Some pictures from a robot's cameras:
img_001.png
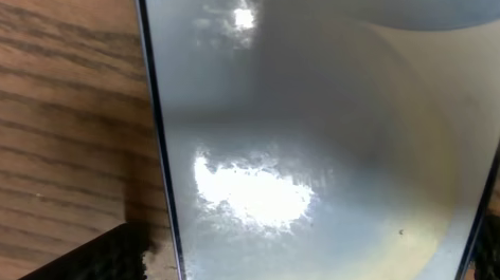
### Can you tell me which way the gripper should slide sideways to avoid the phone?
Left

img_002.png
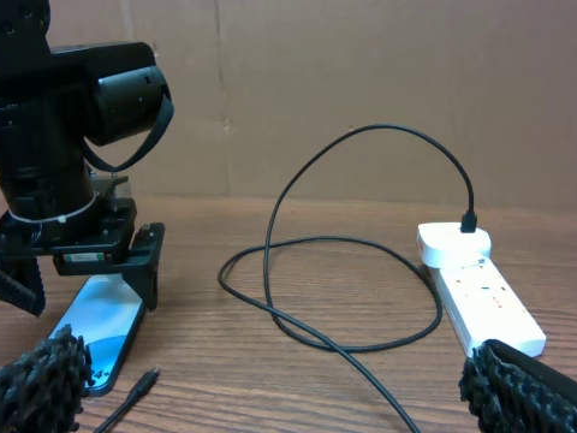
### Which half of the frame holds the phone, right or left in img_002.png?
Left

